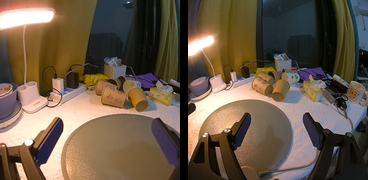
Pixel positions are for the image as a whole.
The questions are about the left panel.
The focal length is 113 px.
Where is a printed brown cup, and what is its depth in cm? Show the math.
Location: (113, 96)
Edges: (102, 94), (125, 100)
Apparent size = sqrt((125 - 102)^2 + (100 - 94)^2) = 24 px
Physical size: about 8.6 cm
Depth = focal length * physical size / apparent size = 113 * 8.6 / 24 = 40.5 cm
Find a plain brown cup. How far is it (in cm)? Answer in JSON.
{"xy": [138, 97], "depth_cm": 39.1}
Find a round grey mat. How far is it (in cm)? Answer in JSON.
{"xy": [117, 160], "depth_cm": 19.5}
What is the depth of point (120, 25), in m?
0.998
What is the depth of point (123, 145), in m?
0.236
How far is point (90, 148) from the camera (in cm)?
22.2
